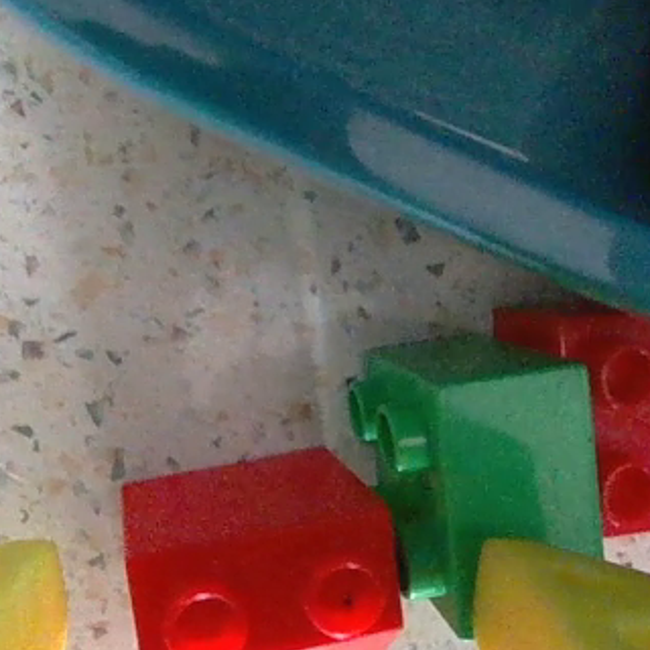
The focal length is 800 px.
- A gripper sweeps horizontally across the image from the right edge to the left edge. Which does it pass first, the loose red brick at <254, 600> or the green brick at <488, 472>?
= the green brick
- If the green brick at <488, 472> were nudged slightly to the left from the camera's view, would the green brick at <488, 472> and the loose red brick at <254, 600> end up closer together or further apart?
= closer together
